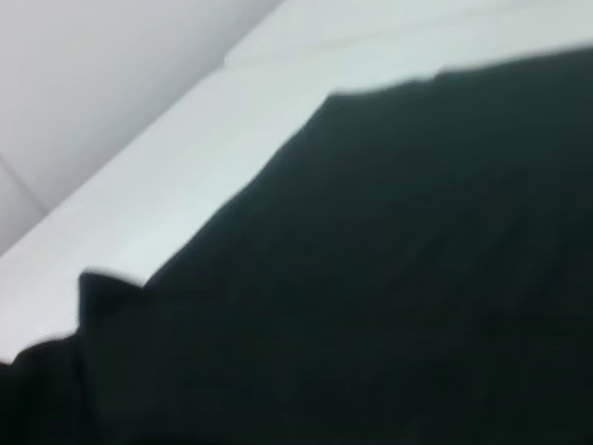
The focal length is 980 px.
The picture puts the surface at [202, 146] at a depth of 83.7 cm.
Taking depth into account, the surface at [363, 39] and the surface at [364, 315] are 40.0 cm apart.
The segment joining the surface at [202, 146] and the surface at [233, 265] has a length of 26.7 cm.
Of the surface at [246, 163] and the surface at [233, 265], the shallower in depth is the surface at [233, 265].
Of the surface at [363, 39] and the surface at [142, 328], the one farther from the camera is the surface at [363, 39].
